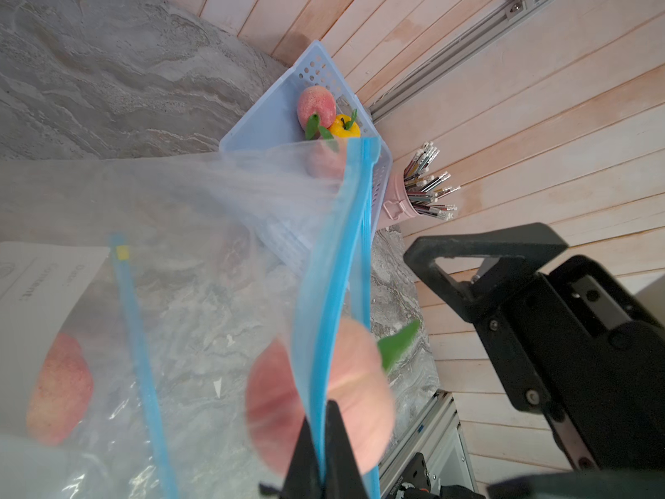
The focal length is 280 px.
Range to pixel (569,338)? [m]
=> 0.140 metres.
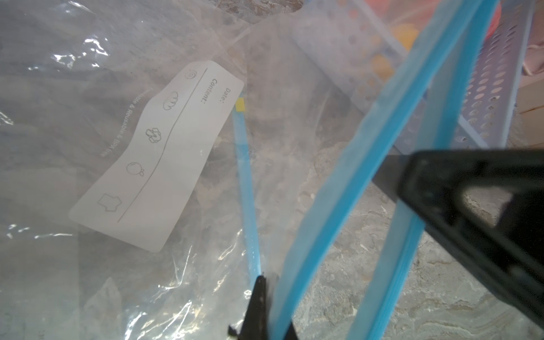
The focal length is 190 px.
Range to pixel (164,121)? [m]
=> 0.172 metres.
